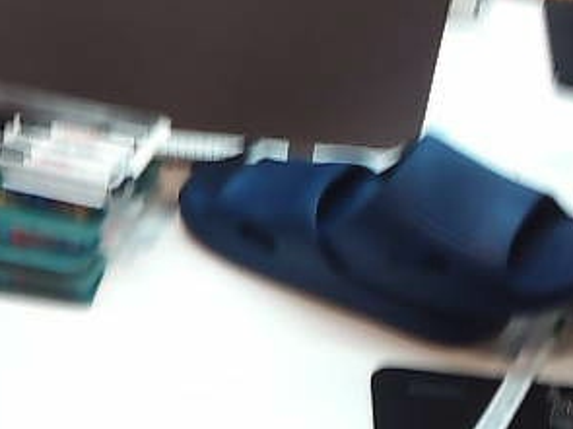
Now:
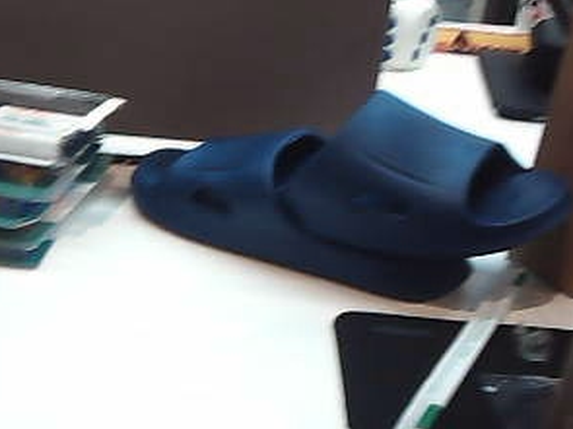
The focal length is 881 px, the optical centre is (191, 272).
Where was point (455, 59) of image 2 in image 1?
[519, 10]
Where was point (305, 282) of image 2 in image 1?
[348, 323]
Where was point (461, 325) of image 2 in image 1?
[495, 385]
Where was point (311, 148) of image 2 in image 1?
[358, 182]
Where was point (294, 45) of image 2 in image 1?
[346, 56]
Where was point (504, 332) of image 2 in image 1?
[537, 395]
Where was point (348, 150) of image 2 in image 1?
[392, 205]
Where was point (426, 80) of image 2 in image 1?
[487, 43]
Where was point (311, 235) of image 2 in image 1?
[354, 280]
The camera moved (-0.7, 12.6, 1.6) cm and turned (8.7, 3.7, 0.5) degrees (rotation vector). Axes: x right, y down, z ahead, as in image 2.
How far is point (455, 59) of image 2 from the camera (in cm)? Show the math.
Match in image 1: (519, 10)
Lens distortion: small
Without the rotation = (519, 10) rotated by (-8.7, -3.7, -0.5) degrees = (445, 152)
Parallax in y = 152 - 59 = 93 px
Pixels from centre = 152 - 272 = -120 px
Depth = (focal length * move down - pixels from centre * move ahead) / parallax = (881 * 12.6 - (-120) * 1.6) / 93 = (11100.6 - (-192)) / 93 = 11292.6 / 93 = 121.4 cm
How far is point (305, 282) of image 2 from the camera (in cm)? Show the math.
Match in image 1: (348, 323)
Lens distortion: small
Without the rotation = (348, 323) rotated by (-8.7, -3.7, -0.5) degrees = (293, 457)
Parallax in y = 457 - 282 = 175 px
Pixels from centre = 457 - 272 = 185 px
Depth = (focal length * move down - pixels from centre * move ahead) / parallax = (881 * 12.6 - 185 * 1.6) / 175 = (11100.6 - 296) / 175 = 10804.6 / 175 = 61.7 cm
